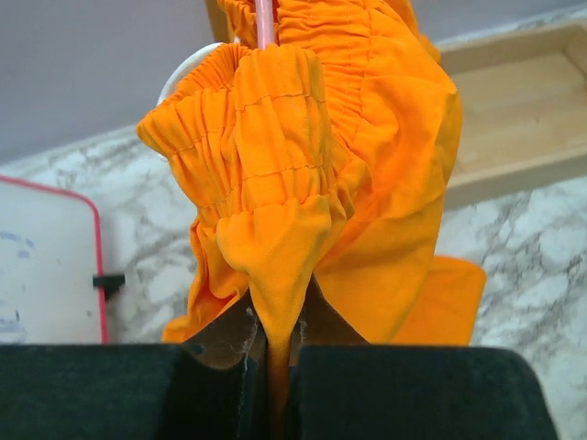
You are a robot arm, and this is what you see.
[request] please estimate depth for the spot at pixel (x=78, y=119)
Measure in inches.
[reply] 22.1 inches.
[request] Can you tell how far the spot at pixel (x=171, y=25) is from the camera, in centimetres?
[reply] 49.6 centimetres.
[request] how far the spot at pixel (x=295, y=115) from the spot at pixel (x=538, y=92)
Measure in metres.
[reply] 0.624 metres.
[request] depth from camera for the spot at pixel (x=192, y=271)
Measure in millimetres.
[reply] 467 millimetres.
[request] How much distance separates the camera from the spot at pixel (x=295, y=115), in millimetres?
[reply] 104 millimetres.
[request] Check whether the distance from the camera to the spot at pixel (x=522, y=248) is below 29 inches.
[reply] Yes.
